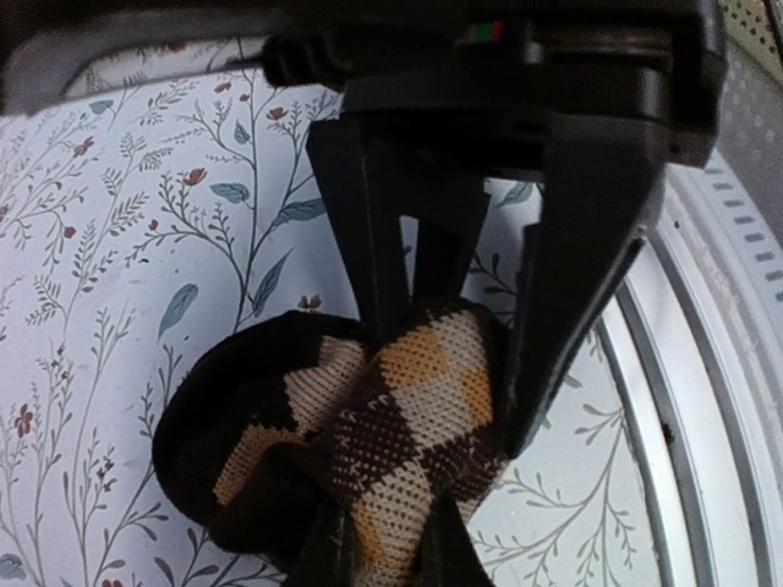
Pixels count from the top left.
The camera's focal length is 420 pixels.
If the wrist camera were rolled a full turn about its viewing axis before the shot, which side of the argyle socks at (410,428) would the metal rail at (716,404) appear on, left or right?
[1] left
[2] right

2

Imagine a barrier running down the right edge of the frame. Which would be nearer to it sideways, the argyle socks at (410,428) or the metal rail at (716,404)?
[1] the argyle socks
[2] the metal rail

2

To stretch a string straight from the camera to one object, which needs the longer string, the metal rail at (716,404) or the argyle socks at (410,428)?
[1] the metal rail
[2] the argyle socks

1

